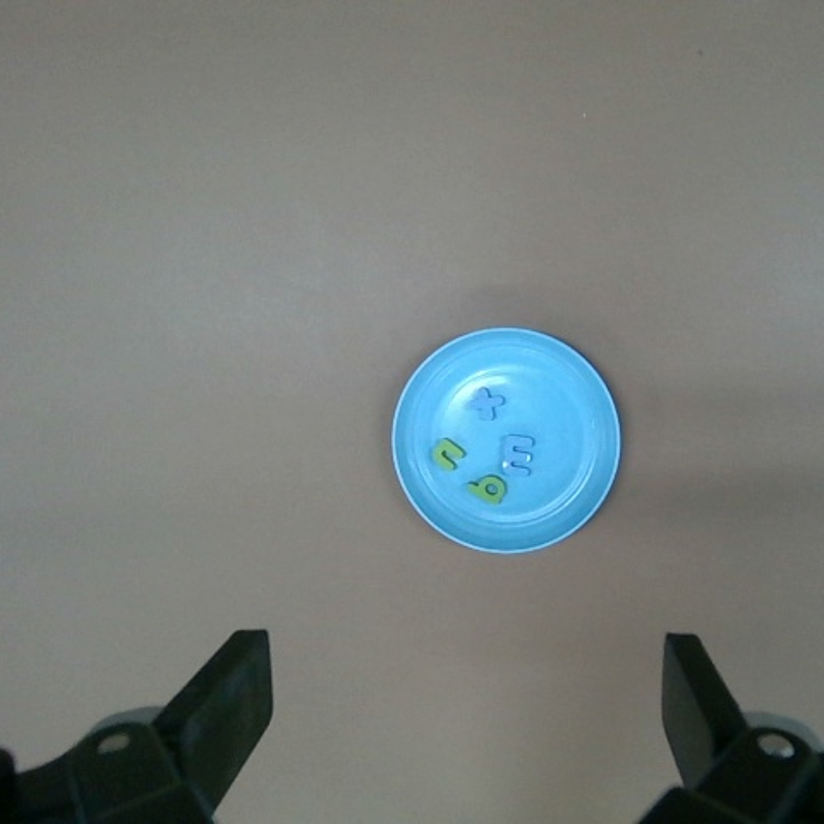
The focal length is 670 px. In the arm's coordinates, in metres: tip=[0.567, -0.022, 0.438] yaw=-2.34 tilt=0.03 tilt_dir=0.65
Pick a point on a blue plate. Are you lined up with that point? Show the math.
Blue plate: pixel (505, 428)
Spot straight below the gripper: (513, 447)
Offset right in the image ≈ -0.007 m
Offset up in the image ≈ 0.017 m
Image right, in the arm's axes = (cos(yaw), sin(yaw)) = (cos(-2.34), sin(-2.34)) = (-0.696, -0.718)
Image up, in the arm's axes = (-sin(yaw), cos(yaw)) = (0.718, -0.696)
Move = offset right * image right + offset up * image up = -0.007 * (-0.696, -0.718) + 0.017 * (0.718, -0.696) = (0.017, -0.007) m
Target = tip + move = (0.567, -0.022) + (0.017, -0.007) = (0.584, -0.029) m
Length of the move = sqrt(0.017^2 + (-0.007)^2) = 0.018 m
Lined up (within 0.02 m)? 0.018 < 0.02, so yes
